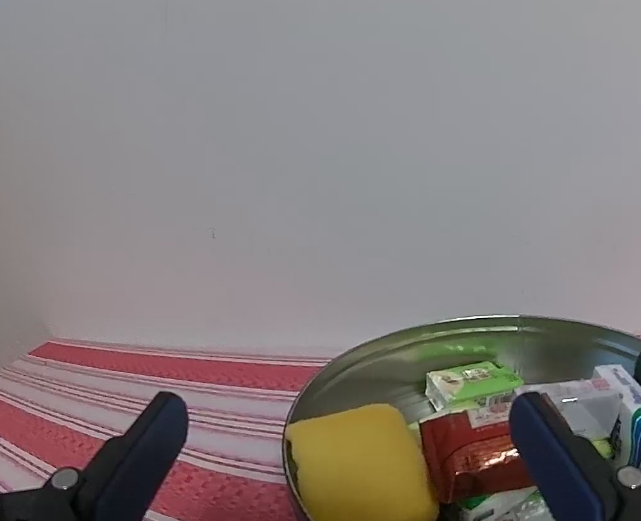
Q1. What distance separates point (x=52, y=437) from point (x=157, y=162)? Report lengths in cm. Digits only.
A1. 32.7

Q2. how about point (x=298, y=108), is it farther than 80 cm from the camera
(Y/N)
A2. N.

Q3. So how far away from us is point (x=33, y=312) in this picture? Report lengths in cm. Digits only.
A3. 54.8

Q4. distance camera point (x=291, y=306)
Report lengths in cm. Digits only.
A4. 43.9

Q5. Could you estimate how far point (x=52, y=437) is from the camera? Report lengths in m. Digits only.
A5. 0.275

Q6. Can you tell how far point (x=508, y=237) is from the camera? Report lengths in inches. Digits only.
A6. 14.5

